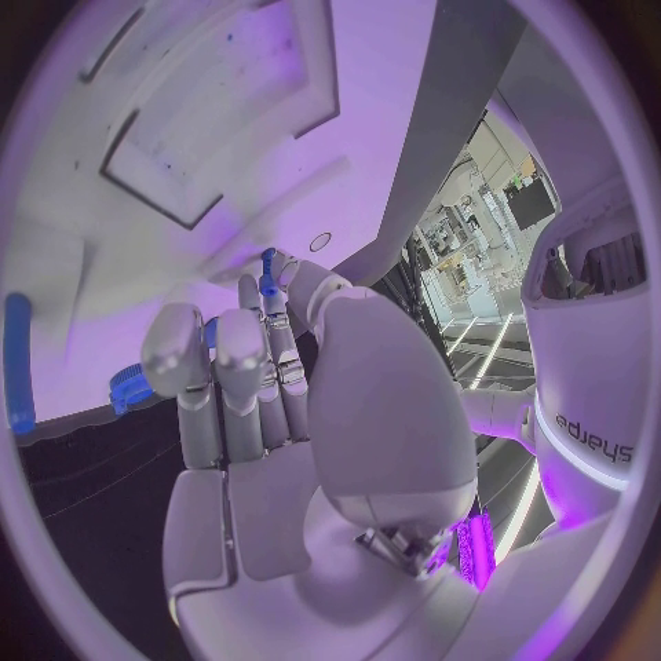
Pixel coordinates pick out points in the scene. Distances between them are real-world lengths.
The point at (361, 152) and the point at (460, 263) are 347.2 centimeters apart.
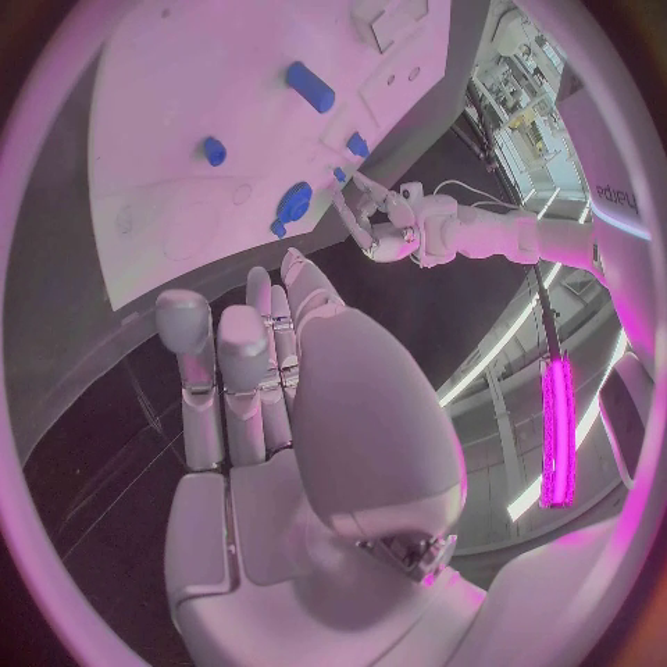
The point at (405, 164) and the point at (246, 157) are 62.5 centimeters apart.
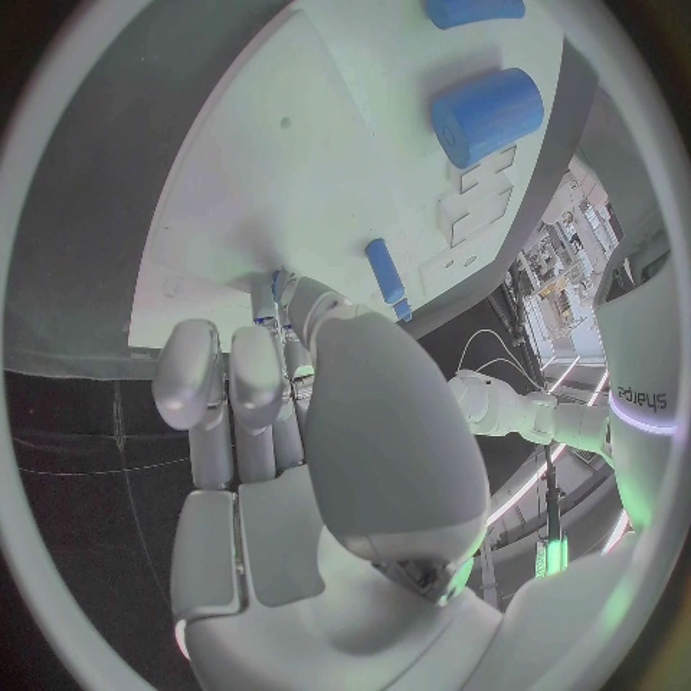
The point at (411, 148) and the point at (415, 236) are 8.3 centimeters apart.
